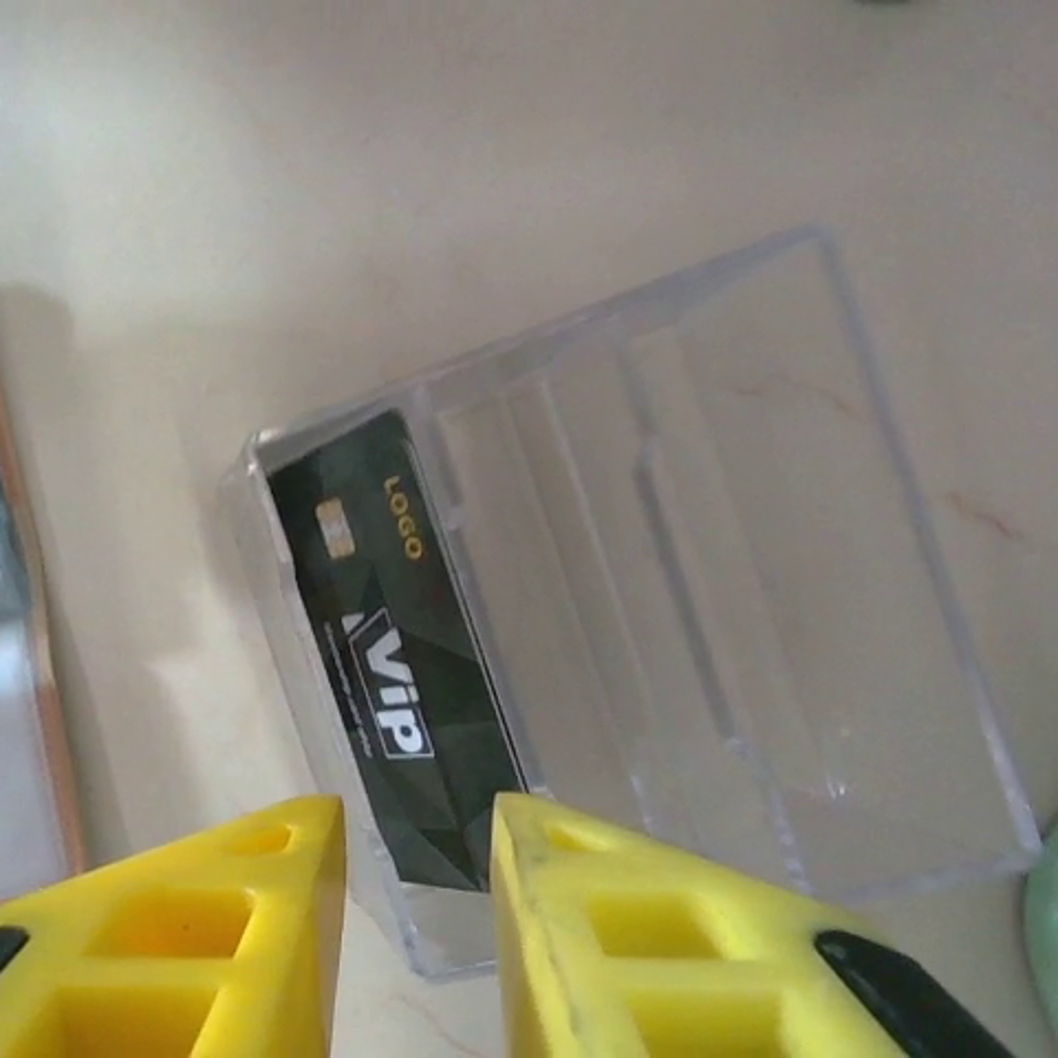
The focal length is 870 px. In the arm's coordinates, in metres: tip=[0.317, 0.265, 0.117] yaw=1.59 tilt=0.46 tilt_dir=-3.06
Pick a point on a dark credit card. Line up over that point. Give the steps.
Dark credit card: at (419, 710)
Going straight down, the gripper lands at: (429, 718)
Gap right in the picture ~ -0.002 m
Gap up in the picture ~ 0.001 m
Picture right, in the arm's axes = (cos(yaw), sin(yaw)) = (cos(1.59), sin(1.59)) = (-0.019, 1.000)
Picture up, in the arm's axes = (-sin(yaw), cos(yaw)) = (-1.000, -0.019)
Move = gap right * picture right + gap up * picture up = -0.002 * (-0.019, 1.000) + 0.001 * (-1.000, -0.019) = (-0.001, -0.002) m
Goal = tip + move = (0.317, 0.265) + (-0.001, -0.002) = (0.316, 0.263) m
Distance to move = sqrt((-0.001)**2 + (-0.002)**2) = 0.002 m
Lined up to begin with (within 0.02 m)? 0.002 < 0.02, so yes
